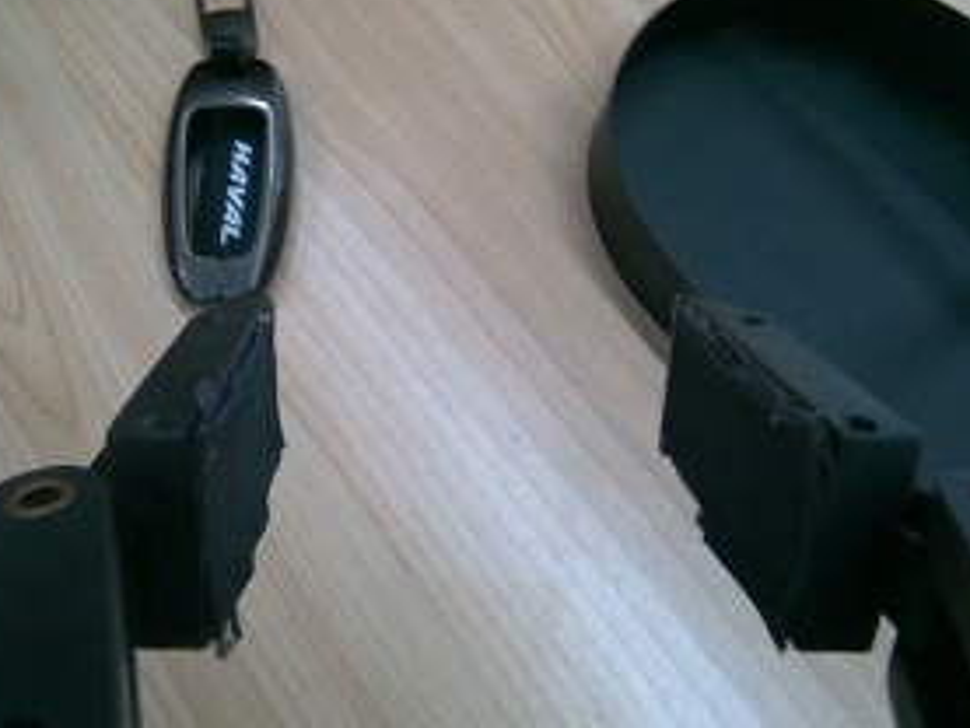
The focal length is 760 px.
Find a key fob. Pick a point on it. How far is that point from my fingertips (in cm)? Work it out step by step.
Where the fingertips would meet: at (468, 351), depth ≈ 11.2 cm
Key fob: at (225, 173), depth ≈ 24.4 cm
Forward = object depth − fingertip depth = 24.4 − 11.2 = 13.2 cm
Right of the fingertips ≈ -6.7 cm
Down from the fingertips ≈ -4.9 cm
Straight-line distance = √(forward² + right² + down²) = √(13.2² + (-6.7)² + (-4.9)²) = 15.6 cm
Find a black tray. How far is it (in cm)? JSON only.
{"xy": [859, 180], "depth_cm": 27.1}
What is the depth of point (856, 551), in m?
0.069
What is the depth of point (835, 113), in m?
0.282
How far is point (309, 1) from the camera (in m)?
0.294
